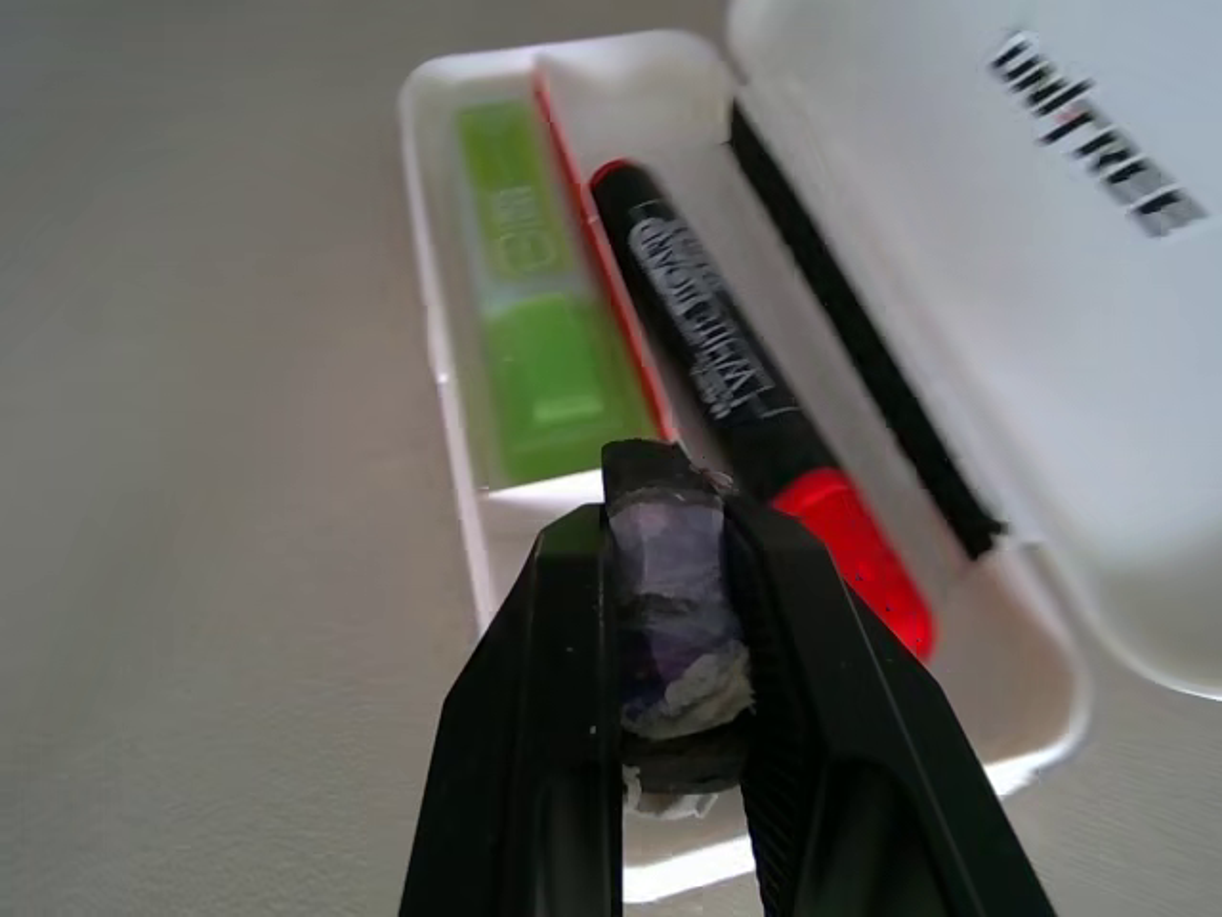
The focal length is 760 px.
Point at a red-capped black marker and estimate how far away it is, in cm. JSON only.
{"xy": [774, 447], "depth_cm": 13.3}
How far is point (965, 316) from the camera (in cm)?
14.2
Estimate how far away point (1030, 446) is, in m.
0.129
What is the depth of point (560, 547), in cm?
8.1
